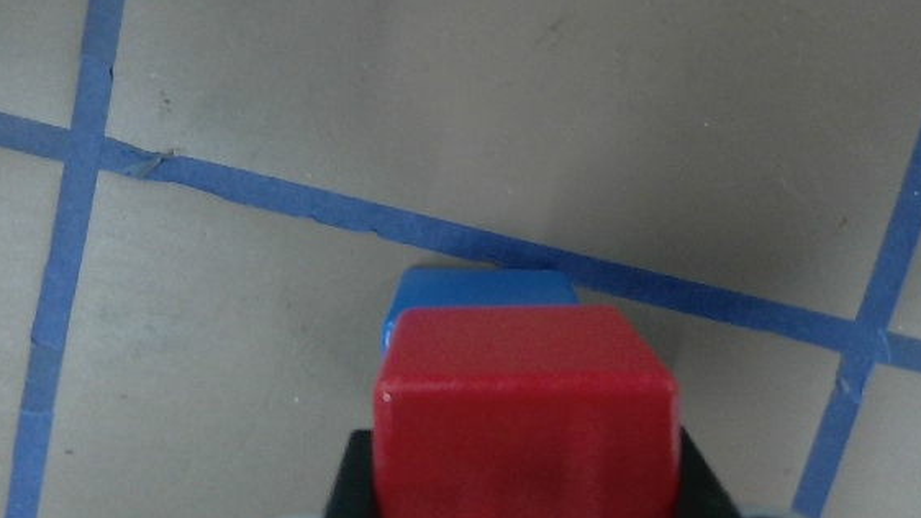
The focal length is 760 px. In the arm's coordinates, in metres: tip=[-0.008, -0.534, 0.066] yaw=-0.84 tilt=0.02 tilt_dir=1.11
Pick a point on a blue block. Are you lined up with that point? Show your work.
Blue block: pixel (425, 287)
Going straight down, the gripper lands at: (514, 467)
Offset right in the image ≈ -0.021 m
Offset up in the image ≈ 0.028 m
Image right, in the arm's axes = (cos(yaw), sin(yaw)) = (cos(-0.84), sin(-0.84)) = (0.667, -0.745)
Image up, in the arm's axes = (-sin(yaw), cos(yaw)) = (0.745, 0.667)
Move = offset right × image right + offset up × image up = -0.021 × (0.667, -0.745) + 0.028 × (0.745, 0.667) = (0.007, 0.034) m
Target = tip + move = (-0.008, -0.534) + (0.007, 0.034) = (-0.001, -0.500) m
Distance to move = √(0.007² + 0.034²) = 0.035 m
Lined up (within 0.02 m)? 0.035 ≥ 0.02, so no
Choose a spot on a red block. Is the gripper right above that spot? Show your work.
Red block: pixel (526, 440)
Going straight down, the gripper lands at: (514, 467)
Offset right in the image ≈ 0.001 m
Offset up in the image ≈ 0.019 m
Image right, in the arm's axes = (cos(yaw), sin(yaw)) = (cos(-0.84), sin(-0.84)) = (0.667, -0.745)
Image up, in the arm's axes = (-sin(yaw), cos(yaw)) = (0.745, 0.667)
Move = offset right × image right + offset up × image up = 0.001 × (0.667, -0.745) + 0.019 × (0.745, 0.667) = (0.015, 0.012) m
Target = tip + move = (-0.008, -0.534) + (0.015, 0.012) = (0.007, -0.522) m
Distance to move = √(0.015² + 0.012²) = 0.019 m
Lined up (within 0.02 m)? 0.019 < 0.02, so yes
